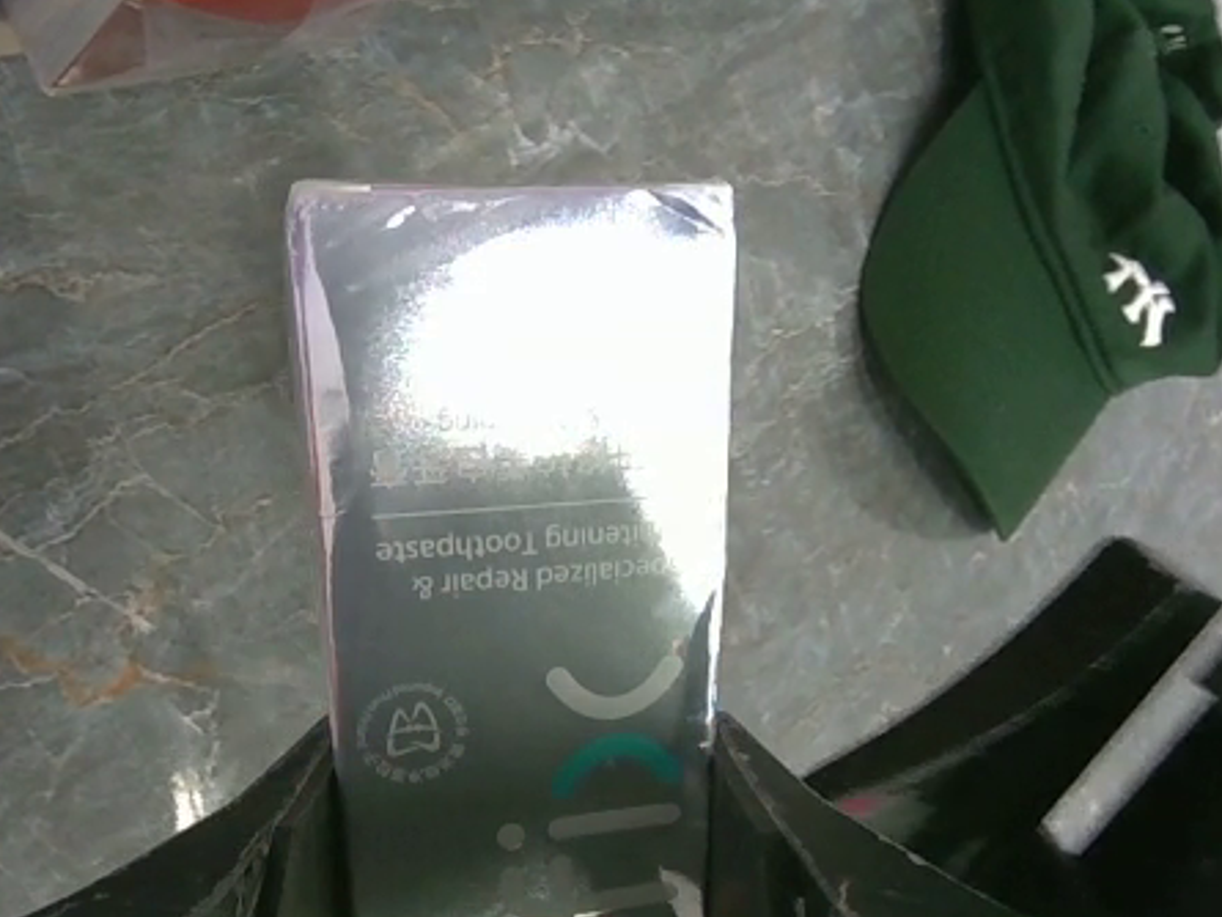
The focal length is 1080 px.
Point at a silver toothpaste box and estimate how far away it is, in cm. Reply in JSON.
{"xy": [514, 352], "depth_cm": 11.0}
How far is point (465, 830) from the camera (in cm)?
12.3
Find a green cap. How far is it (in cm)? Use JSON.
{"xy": [1053, 264], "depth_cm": 38.4}
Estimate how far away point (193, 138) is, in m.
0.24
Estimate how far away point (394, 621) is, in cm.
11.4
